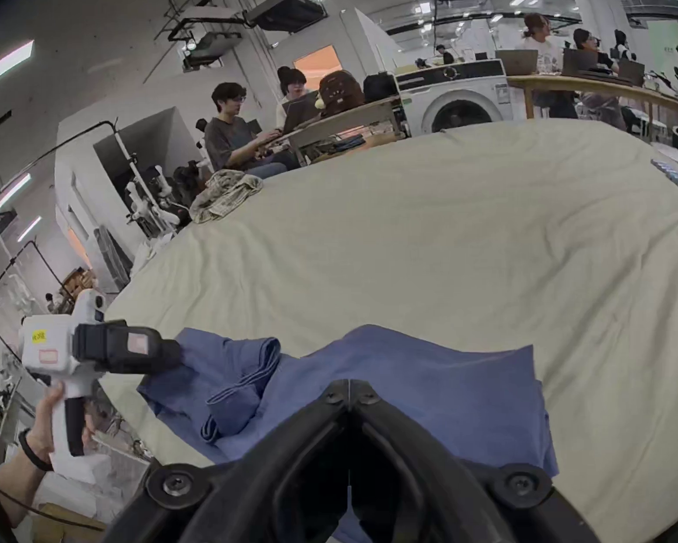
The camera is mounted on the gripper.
How far does the spot at (544, 180) lie from the point of view of this shot?
=> 32 cm
Estimate how far from the lens the spot at (493, 94) is.
=> 89 cm
Is the gap between the camera and the spot at (185, 170) smaller than 270 cm? Write 1 for yes and 0 for no.
=> 0
Give the depth of the spot at (160, 116) relative to the camera.
=> 345 cm
So how far away from us is the spot at (430, 400) in this picture?
=> 15 cm
